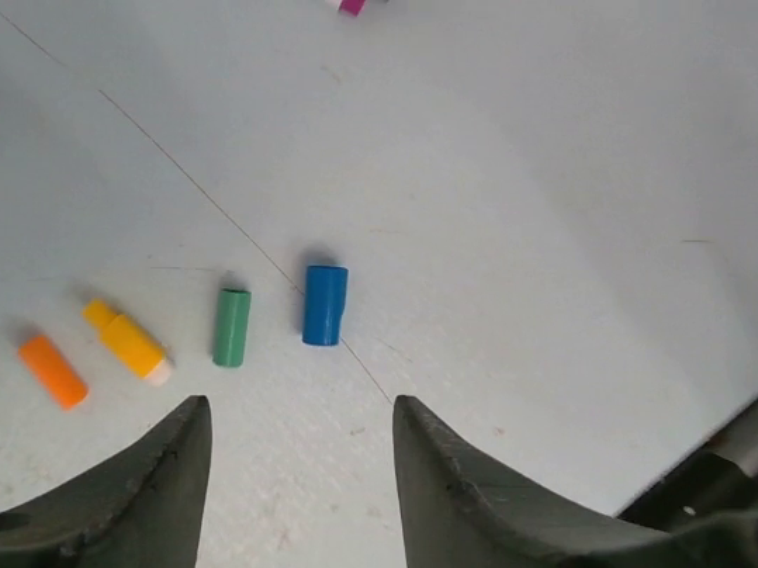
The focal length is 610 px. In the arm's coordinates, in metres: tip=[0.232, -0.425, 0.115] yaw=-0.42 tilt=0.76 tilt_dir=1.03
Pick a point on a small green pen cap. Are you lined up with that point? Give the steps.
Small green pen cap: pixel (235, 298)
Going straight down, the gripper lands at: (279, 349)
Gap right in the image ≈ -0.017 m
Gap up in the image ≈ 0.022 m
Image right, in the arm's axes = (cos(yaw), sin(yaw)) = (cos(-0.42), sin(-0.42)) = (0.913, -0.408)
Image up, in the arm's axes = (-sin(yaw), cos(yaw)) = (0.408, 0.913)
Move = gap right · image right + gap up · image up = -0.017 · (0.913, -0.408) + 0.022 · (0.408, 0.913) = (-0.007, 0.027) m
Goal = tip + move = (0.232, -0.425) + (-0.007, 0.027) = (0.225, -0.398) m
Distance to move = √((-0.007)² + 0.027²) = 0.028 m
Lined up (within 0.02 m)? 0.028 ≥ 0.02, so no
